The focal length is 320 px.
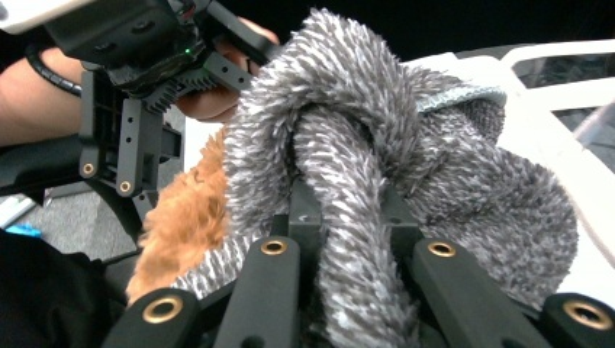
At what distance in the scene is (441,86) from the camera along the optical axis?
0.109m

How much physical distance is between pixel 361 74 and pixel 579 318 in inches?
2.72

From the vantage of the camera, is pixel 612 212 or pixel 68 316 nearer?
pixel 68 316

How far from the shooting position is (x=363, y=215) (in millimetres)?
76

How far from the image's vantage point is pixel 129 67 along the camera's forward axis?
0.475 feet

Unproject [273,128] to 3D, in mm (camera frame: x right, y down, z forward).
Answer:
(-9, -13, 88)

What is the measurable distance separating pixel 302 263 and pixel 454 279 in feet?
0.111

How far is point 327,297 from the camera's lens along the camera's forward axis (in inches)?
2.72

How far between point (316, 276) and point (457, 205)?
5.0 centimetres

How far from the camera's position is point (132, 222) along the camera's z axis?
0.594 metres

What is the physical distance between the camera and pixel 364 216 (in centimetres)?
7.6

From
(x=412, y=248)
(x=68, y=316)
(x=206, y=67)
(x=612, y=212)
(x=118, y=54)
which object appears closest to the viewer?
(x=412, y=248)

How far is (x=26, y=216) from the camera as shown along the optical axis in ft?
4.109

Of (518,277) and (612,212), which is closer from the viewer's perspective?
(518,277)

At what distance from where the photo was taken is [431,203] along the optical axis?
0.096 metres

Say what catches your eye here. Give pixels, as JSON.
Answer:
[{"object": "brown fur", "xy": [180, 218]}]

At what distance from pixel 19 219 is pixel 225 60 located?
5.153 feet

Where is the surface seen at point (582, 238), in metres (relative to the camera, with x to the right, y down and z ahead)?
(0.319, 0.075, 0.363)
